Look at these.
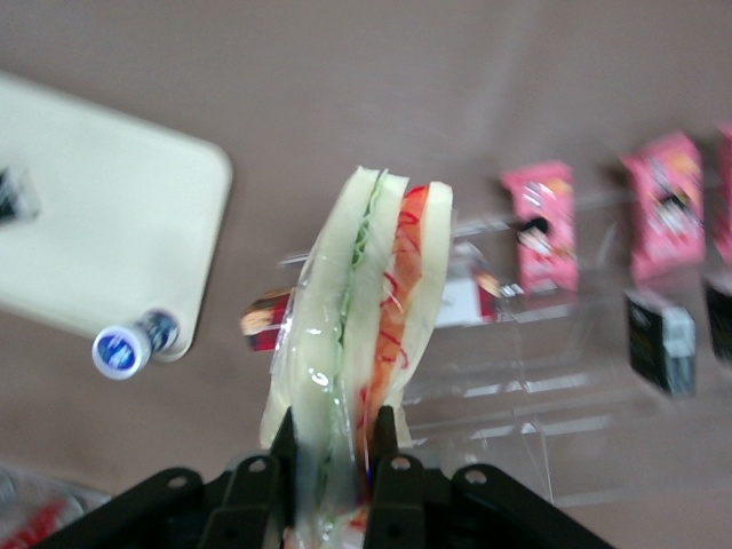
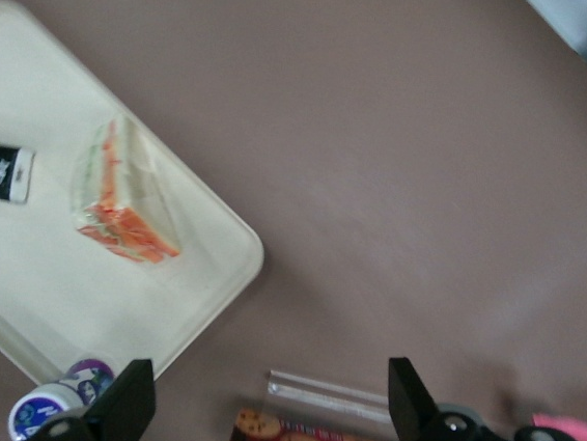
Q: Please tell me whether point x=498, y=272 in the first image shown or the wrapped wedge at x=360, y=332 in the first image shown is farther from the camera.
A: Point x=498, y=272 in the first image shown
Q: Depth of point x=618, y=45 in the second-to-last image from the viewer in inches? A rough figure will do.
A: 17 in
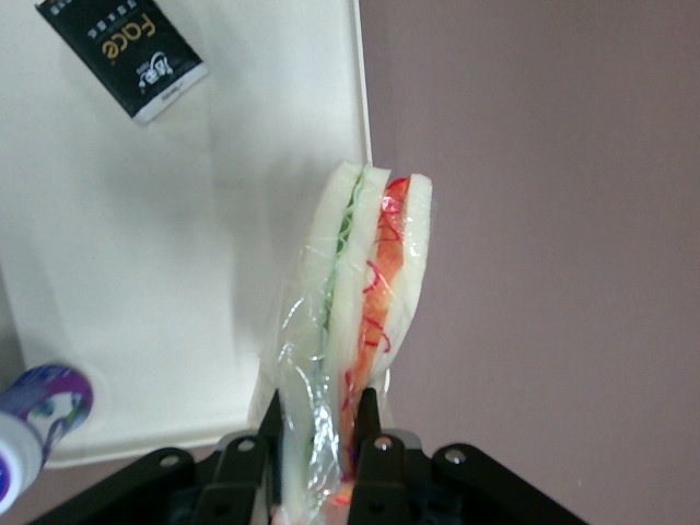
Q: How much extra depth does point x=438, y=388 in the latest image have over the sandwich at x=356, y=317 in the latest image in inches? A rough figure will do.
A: 7 in
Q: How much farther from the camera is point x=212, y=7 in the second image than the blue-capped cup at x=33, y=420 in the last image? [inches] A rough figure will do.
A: 7 in
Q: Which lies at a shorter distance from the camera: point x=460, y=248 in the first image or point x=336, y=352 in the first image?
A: Point x=336, y=352 in the first image
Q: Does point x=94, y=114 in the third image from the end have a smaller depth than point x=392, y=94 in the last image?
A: Nope
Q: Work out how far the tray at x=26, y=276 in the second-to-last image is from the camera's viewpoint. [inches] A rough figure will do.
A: 16 in
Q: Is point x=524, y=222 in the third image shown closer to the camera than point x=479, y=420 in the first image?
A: Yep
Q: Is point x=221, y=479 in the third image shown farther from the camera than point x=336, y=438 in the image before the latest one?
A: Nope
